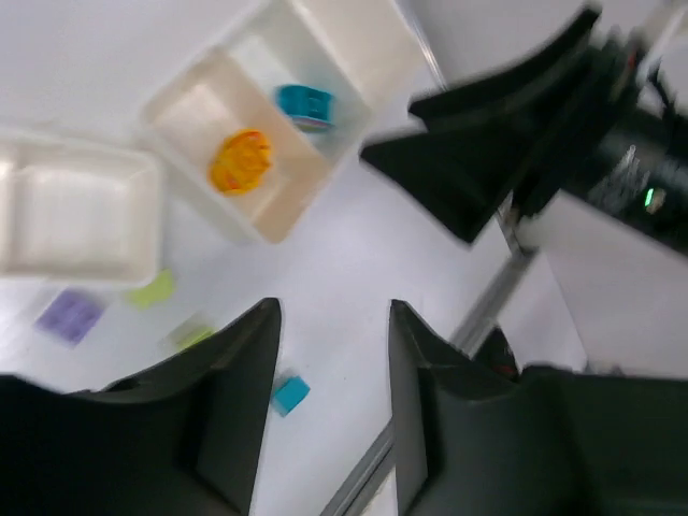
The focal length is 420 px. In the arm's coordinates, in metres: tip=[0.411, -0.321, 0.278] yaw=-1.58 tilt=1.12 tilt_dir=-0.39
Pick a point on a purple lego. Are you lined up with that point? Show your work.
Purple lego: at (72, 314)
Where the gripper would land, going straight down: (150, 307)
Offset right in the picture ≈ -0.056 m
Offset up in the picture ≈ -0.006 m
Picture right, in the arm's axes = (cos(yaw), sin(yaw)) = (cos(-1.58), sin(-1.58)) = (-0.009, -1.000)
Picture up, in the arm's axes = (-sin(yaw), cos(yaw)) = (1.000, -0.009)
Move = offset right * picture right + offset up * picture up = -0.056 * (-0.009, -1.000) + (-0.006) * (1.000, -0.009) = (-0.005, 0.056) m
Goal = tip + move = (0.411, -0.321) + (-0.005, 0.056) = (0.406, -0.265) m
Distance to move = sqrt((-0.005)^2 + 0.056^2) = 0.056 m
Lined up (within 0.02 m)? 0.056 >= 0.02, so no
